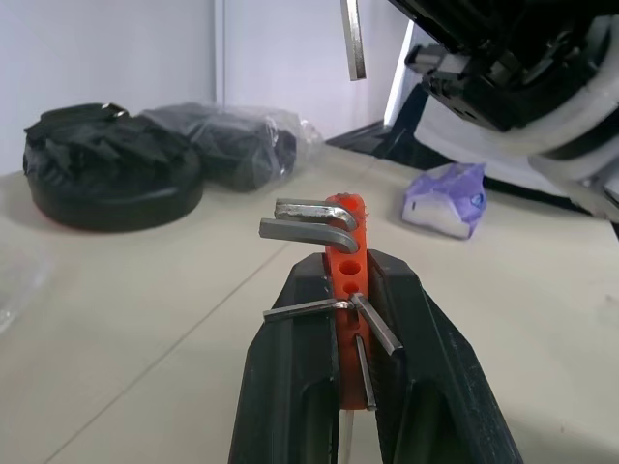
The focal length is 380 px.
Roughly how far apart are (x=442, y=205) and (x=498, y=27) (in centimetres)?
37.2

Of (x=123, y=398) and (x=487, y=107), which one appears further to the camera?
(x=123, y=398)

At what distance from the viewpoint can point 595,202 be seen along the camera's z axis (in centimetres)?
17.0

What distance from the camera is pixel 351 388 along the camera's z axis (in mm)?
72

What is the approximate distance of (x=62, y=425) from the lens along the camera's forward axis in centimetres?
22.7

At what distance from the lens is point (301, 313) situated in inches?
2.64

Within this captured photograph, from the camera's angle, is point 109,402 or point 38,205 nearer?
point 109,402

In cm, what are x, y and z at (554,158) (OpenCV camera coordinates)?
(10.4, -3.3, 16.0)

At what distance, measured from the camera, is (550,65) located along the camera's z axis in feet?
0.412

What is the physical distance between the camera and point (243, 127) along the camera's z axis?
49.3cm

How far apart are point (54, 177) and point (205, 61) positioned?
71.6 centimetres

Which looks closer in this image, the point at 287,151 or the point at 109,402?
the point at 109,402

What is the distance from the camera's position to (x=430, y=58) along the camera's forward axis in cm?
15.5

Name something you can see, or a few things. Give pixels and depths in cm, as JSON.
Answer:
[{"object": "hex key holder", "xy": [345, 260], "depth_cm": 7.8}]

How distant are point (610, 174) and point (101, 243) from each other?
1.352 ft

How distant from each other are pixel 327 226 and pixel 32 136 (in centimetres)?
49.6

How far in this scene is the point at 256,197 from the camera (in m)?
0.518

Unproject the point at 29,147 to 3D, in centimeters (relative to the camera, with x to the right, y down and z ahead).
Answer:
(-32.2, -10.1, 43.5)
